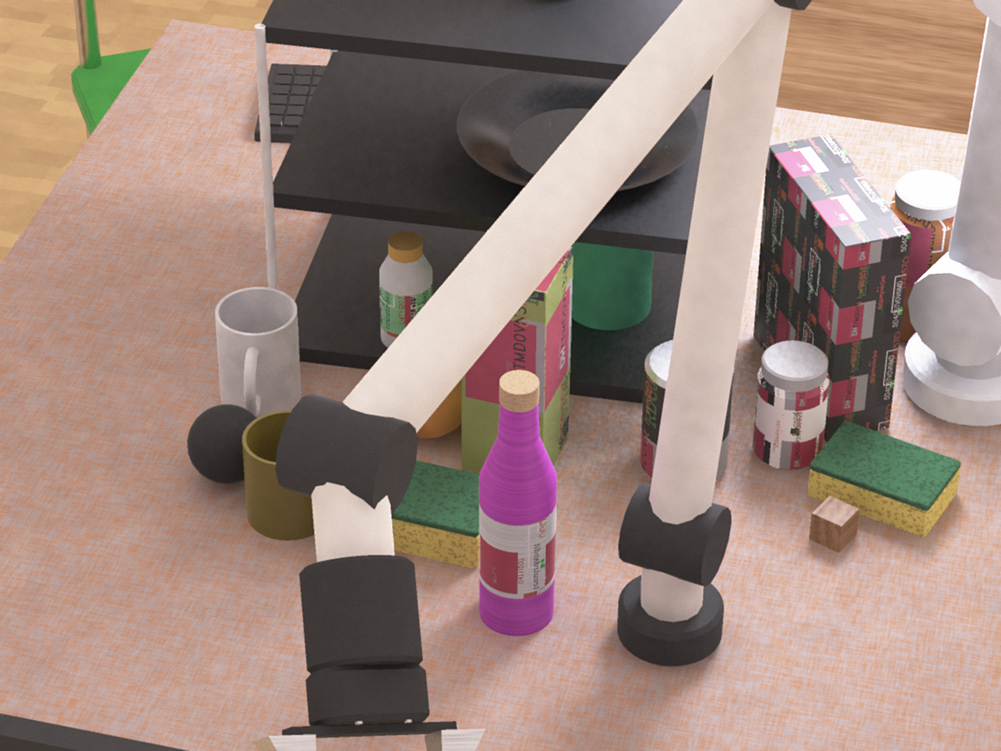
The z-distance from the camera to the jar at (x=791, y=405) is 2.4m.
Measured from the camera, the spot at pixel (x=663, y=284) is 2.6m away.
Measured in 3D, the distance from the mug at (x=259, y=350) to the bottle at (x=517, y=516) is 0.4m.
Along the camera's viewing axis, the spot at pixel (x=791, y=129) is 2.9m out.
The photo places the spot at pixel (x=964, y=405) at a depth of 2.5m.
